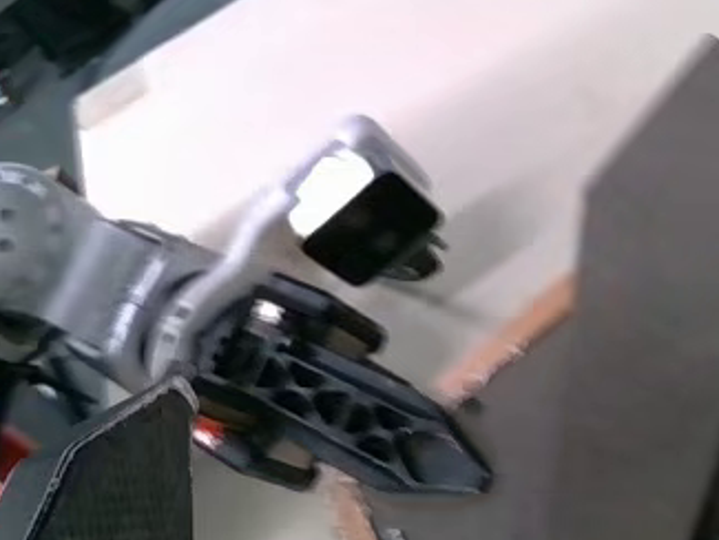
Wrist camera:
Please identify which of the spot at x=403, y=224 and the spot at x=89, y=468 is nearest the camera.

The spot at x=89, y=468.

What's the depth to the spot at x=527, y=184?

377 millimeters.

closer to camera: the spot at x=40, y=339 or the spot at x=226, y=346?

The spot at x=226, y=346.

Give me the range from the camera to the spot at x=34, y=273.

312 millimeters.

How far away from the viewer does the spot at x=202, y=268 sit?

300 millimeters.

